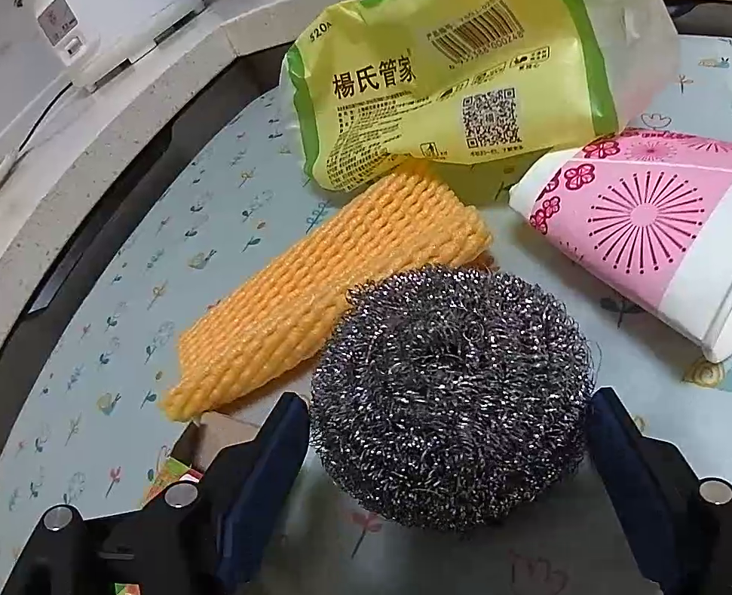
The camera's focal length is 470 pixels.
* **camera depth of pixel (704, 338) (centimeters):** 8.9
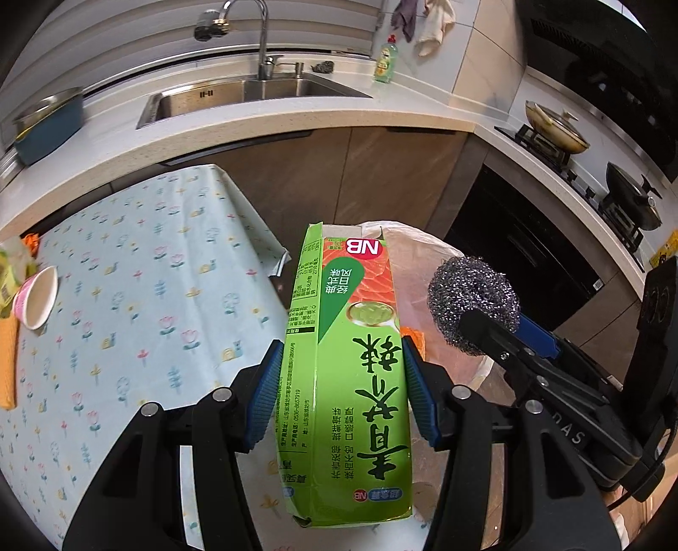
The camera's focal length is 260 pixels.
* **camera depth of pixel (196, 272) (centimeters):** 23.9
